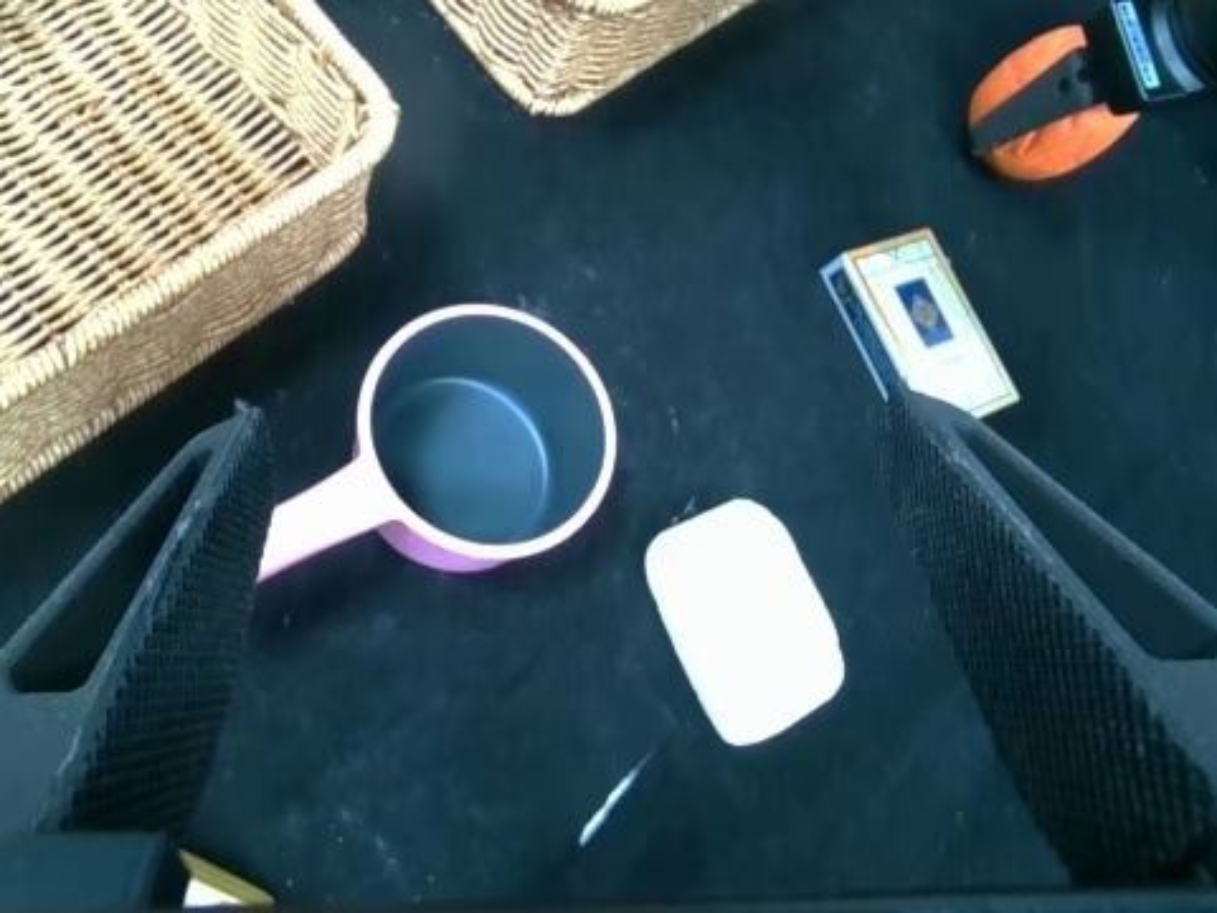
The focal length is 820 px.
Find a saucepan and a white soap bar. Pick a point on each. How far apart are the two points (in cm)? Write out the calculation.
Saucepan: at (477, 472), depth ~ 31.5 cm
White soap bar: at (731, 582), depth ~ 31.5 cm
Difference across the image ~ 10.6 cm
Depth difference = 31.5 - 31.5 = 0.0 cm
Straight-line distance = sqrt(difference across the image**2 + depth difference**2) = sqrt(10.6**2 + 0.0**2) = 10.6 cm
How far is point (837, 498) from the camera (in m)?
0.362
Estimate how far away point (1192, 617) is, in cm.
7.7
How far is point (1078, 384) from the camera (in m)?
0.429
